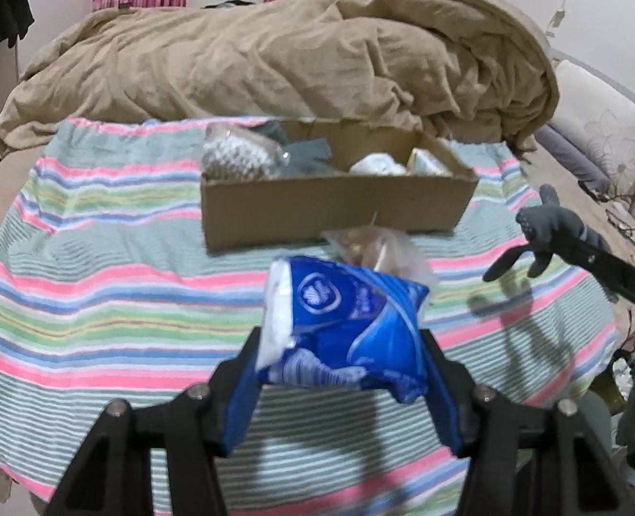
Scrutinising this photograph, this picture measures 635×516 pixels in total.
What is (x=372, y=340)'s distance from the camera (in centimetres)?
9.5

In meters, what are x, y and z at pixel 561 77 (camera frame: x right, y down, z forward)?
(1.170, -0.908, 0.865)

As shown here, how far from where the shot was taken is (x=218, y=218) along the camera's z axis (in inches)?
8.37

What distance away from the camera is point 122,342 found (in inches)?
6.40

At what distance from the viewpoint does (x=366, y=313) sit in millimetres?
102

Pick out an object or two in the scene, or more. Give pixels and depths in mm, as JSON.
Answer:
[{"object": "tissue pack", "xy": [346, 321], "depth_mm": 100}, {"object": "box", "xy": [334, 211], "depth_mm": 235}, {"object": "striped towel", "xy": [100, 287], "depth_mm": 187}]

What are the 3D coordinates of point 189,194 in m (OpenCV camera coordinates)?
(-0.143, -0.070, 0.301)

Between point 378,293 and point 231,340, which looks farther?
point 231,340

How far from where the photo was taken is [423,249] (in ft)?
0.914

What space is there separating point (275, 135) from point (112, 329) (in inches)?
9.21

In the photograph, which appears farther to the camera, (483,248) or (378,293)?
(483,248)

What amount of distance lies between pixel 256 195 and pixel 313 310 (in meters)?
0.128

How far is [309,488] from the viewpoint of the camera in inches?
5.38

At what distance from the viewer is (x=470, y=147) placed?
1.524 feet

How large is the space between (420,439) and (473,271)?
0.180 m

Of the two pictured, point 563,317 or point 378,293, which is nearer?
point 378,293

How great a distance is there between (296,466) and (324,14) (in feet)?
2.400

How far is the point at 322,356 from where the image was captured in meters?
0.091
